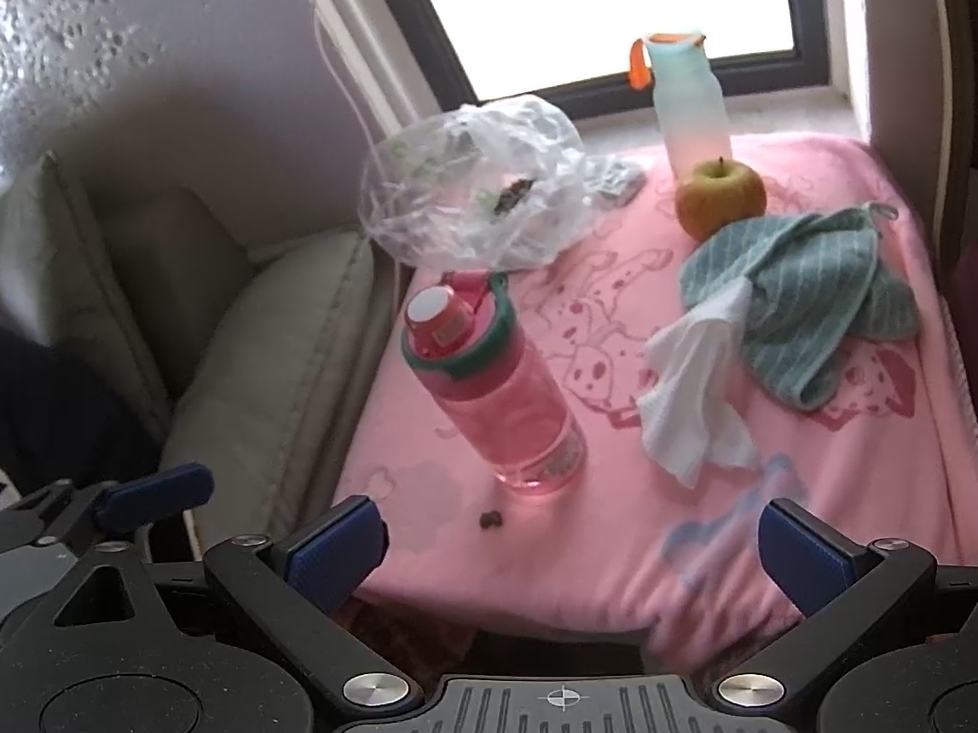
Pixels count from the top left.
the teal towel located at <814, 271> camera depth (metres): 0.46
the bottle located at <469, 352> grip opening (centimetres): 7
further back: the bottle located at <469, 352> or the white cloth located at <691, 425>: white cloth
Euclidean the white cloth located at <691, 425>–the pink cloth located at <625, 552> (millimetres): 99
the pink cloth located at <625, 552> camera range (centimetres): 41
